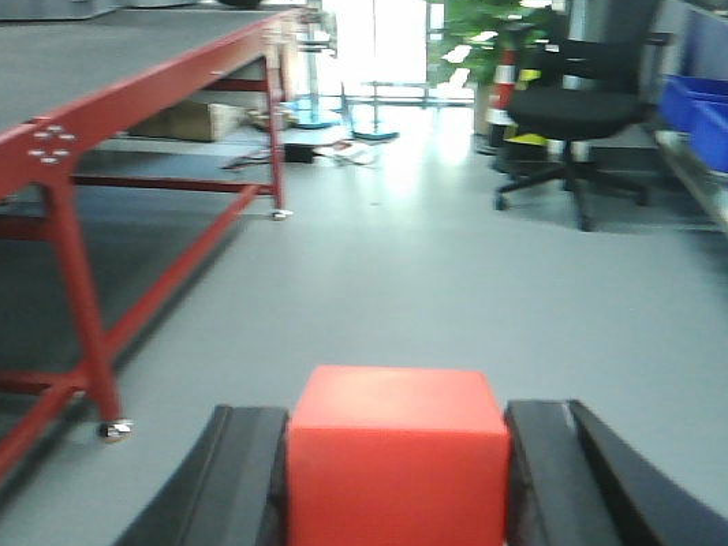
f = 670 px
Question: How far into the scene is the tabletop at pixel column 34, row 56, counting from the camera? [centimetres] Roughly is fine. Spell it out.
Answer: one hundred sixty-three centimetres

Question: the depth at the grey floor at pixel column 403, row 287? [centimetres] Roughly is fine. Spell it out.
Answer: two hundred thirty-two centimetres

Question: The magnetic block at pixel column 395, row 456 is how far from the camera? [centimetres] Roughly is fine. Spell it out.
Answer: ten centimetres

